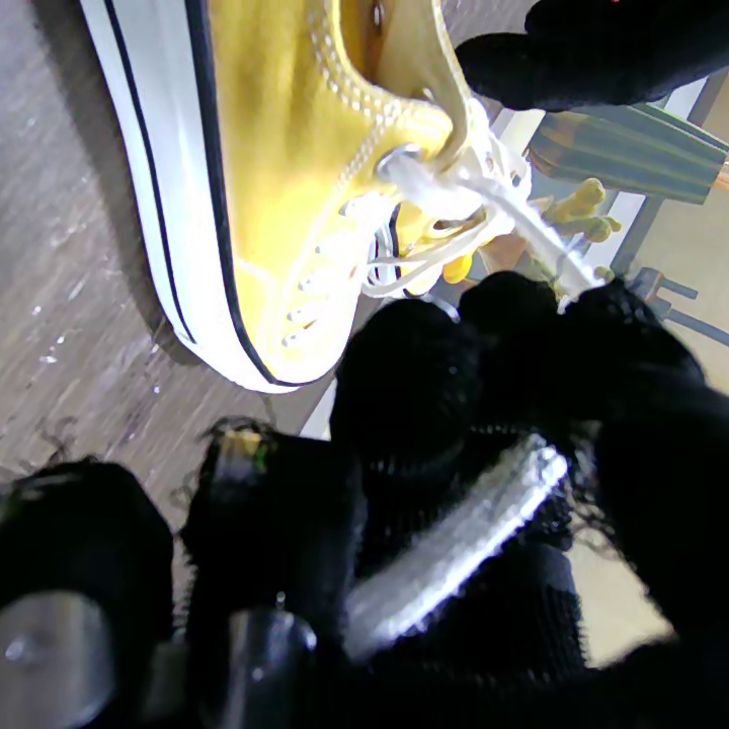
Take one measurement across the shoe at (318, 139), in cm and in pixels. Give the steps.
True size ≈ 9.3 cm
Edges: (140, 214), (462, 79)
Size in pixels = sqrt((462 - 140)^2 + (214 - 79)^2) = 349 px
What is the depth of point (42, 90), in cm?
11.8
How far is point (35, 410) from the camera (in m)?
0.173
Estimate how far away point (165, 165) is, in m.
0.138
